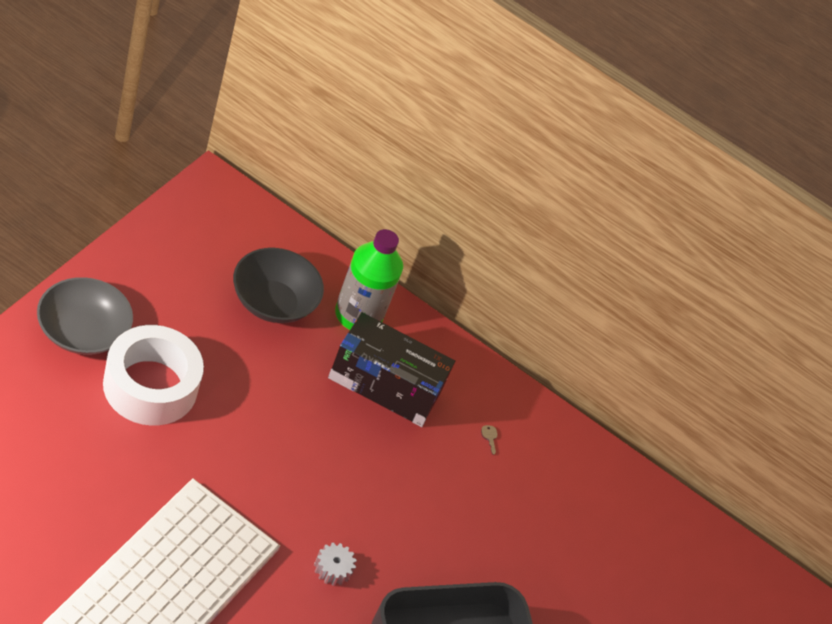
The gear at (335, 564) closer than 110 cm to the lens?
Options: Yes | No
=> No
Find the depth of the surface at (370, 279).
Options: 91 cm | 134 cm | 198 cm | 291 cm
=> 198 cm
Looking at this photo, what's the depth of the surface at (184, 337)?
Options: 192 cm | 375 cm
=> 192 cm
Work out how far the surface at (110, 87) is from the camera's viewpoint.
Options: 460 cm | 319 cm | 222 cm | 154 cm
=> 319 cm
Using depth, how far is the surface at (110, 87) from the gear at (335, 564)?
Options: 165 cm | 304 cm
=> 165 cm
